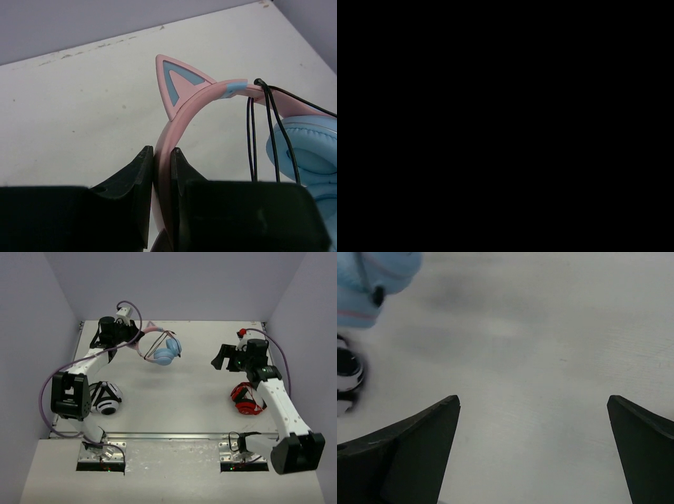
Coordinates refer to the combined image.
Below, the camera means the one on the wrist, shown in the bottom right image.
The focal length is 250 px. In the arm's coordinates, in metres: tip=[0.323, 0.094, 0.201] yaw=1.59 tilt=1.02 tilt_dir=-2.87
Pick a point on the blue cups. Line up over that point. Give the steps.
Blue cups: at (370, 259)
Where the gripper would land: (591, 395)
Gap right in the picture ≈ -0.176 m
Gap up in the picture ≈ 0.134 m
Picture right, in the arm's axes = (cos(yaw), sin(yaw)) = (cos(1.59), sin(1.59)) = (-0.019, 1.000)
Picture up, in the arm's axes = (-sin(yaw), cos(yaw)) = (-1.000, -0.019)
Move = gap right × picture right + gap up × picture up = -0.176 × (-0.019, 1.000) + 0.134 × (-1.000, -0.019) = (-0.131, -0.179) m
Target = tip + move = (0.323, 0.094) + (-0.131, -0.179) = (0.192, -0.085) m
Length of the move = √((-0.131)² + (-0.179)²) = 0.222 m
Already lined up (within 0.02 m)? 0.222 ≥ 0.02, so no
